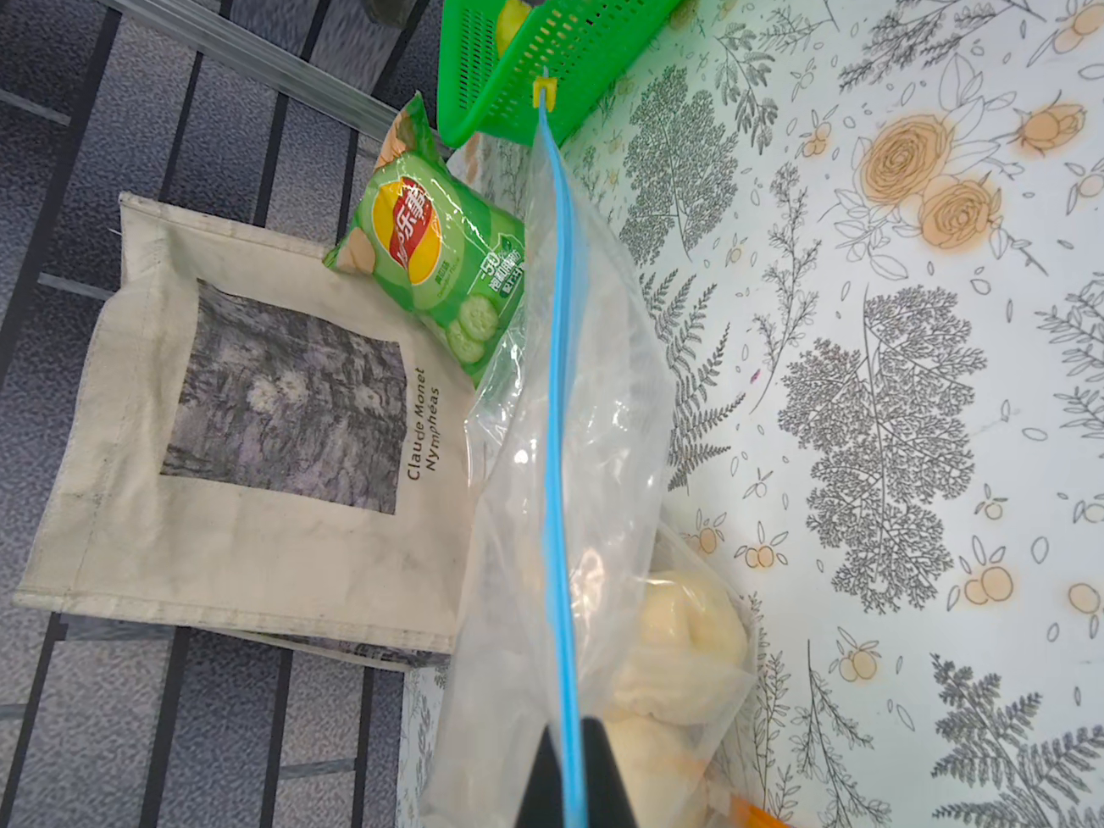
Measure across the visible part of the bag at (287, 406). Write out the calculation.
Actual size ≈ 30.4 cm
Opposite edges: (231, 628), (324, 266)
Size in pixels = √((324 − 231)² + (628 − 266)²) = 374 px
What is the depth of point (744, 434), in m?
0.307
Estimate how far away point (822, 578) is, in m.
0.259
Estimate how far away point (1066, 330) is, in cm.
20.4
